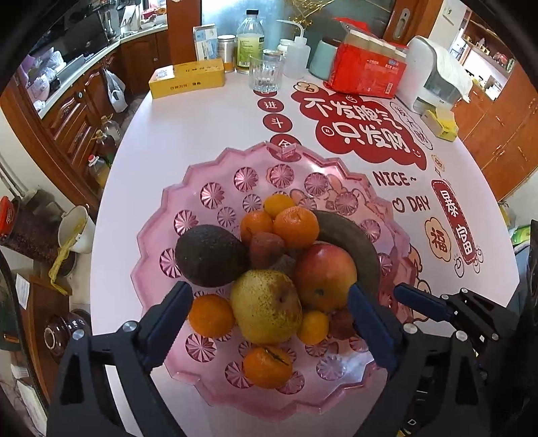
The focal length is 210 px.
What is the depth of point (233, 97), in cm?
38.9
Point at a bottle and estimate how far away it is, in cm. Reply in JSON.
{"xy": [100, 170], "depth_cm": 95.0}
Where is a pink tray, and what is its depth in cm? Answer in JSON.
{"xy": [217, 192], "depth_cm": 22.6}
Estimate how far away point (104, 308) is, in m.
0.189
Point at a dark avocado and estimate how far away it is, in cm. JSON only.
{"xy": [210, 257], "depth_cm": 16.5}
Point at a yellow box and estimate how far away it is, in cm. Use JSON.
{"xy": [198, 75], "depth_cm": 36.4}
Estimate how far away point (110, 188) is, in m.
0.263
